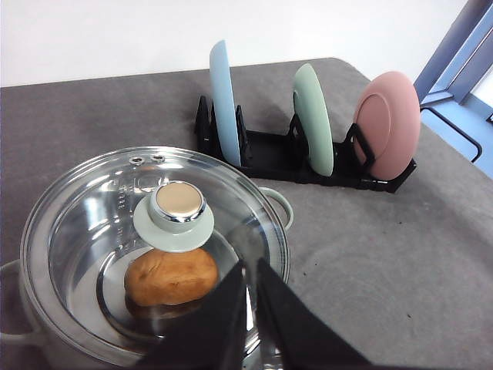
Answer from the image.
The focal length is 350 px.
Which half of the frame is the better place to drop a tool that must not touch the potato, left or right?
right

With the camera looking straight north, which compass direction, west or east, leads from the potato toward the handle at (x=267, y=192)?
east

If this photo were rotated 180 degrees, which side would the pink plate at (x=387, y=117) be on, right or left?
left

